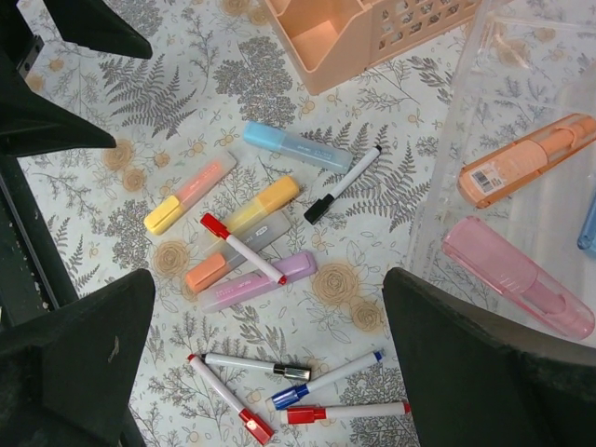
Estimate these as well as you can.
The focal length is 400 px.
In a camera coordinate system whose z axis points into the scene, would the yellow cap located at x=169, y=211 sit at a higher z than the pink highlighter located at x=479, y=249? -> yes
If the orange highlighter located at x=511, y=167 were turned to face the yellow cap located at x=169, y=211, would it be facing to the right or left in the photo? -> left
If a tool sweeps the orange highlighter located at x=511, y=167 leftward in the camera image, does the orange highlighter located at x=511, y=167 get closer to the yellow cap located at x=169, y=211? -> yes
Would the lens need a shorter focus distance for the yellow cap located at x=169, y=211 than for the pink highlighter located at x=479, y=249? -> no
